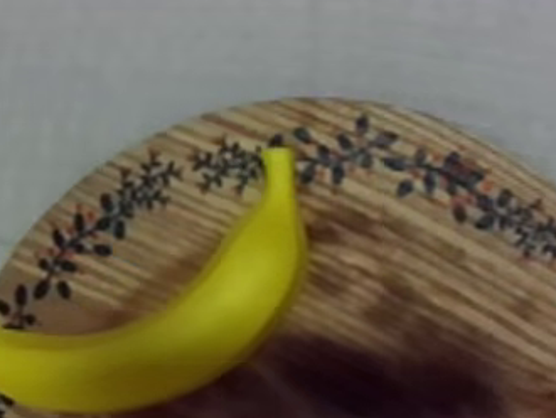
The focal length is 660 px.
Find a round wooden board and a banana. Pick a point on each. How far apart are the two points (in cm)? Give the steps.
Round wooden board: pixel (462, 358), depth ≈ 25.6 cm
Banana: pixel (128, 366), depth ≈ 26.8 cm
Gap across the image ≈ 13.9 cm
Depth gap = 26.8 - 25.6 = 1.2 cm
Total distance = √(gap across the image² + depth gap²) = √(13.9² + 1.2²) = 14.0 cm
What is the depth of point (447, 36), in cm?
25.1
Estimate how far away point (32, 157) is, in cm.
30.7
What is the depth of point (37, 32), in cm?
30.4
